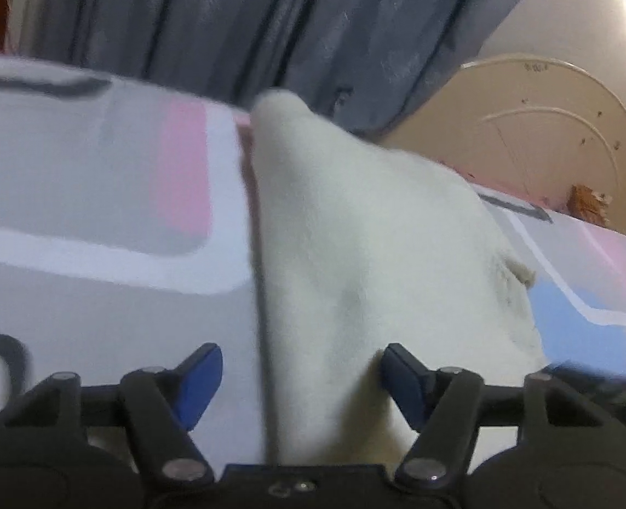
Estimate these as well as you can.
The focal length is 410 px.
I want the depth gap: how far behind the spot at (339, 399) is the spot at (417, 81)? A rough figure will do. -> 99 centimeters.
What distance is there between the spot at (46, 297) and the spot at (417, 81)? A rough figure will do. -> 121 centimeters.
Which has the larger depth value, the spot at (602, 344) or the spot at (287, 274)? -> The spot at (602, 344).
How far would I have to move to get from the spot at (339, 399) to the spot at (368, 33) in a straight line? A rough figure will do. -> 112 centimeters.
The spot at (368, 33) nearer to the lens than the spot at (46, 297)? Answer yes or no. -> No.
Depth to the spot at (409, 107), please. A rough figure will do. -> 117 centimeters.
